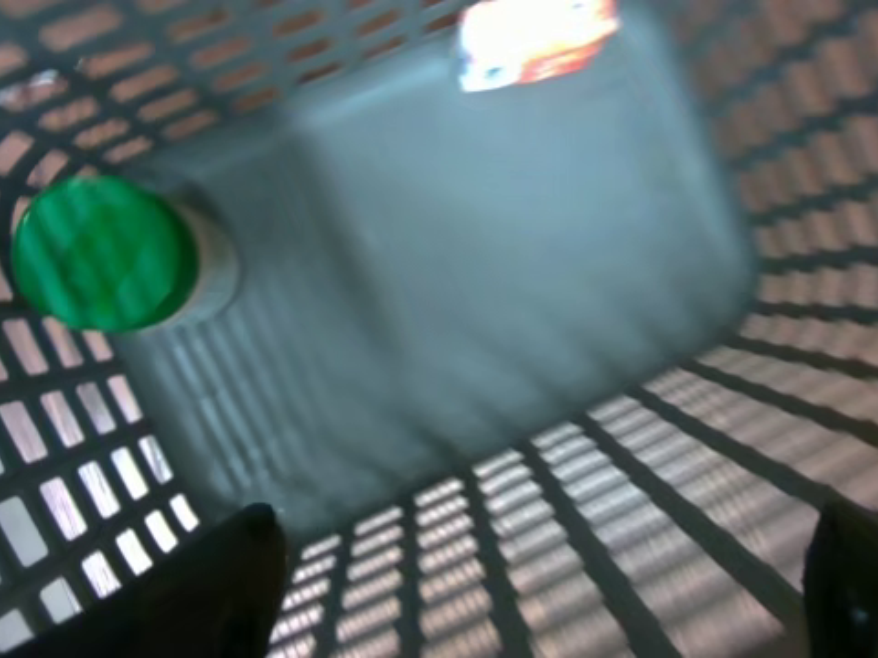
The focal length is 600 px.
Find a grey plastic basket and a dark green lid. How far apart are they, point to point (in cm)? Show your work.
Grey plastic basket: pixel (602, 538), depth ≈ 22.2 cm
Dark green lid: pixel (107, 247), depth ≈ 25.0 cm
Offset in the image plane ≈ 23.5 cm
Depth offset = 25.0 − 22.2 = 2.8 cm
Distance = √(offset in the image plane² + depth offset²) = √(23.5² + 2.8²) = 23.7 cm
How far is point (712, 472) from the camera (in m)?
0.234
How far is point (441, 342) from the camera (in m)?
0.351
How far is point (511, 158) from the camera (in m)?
0.355
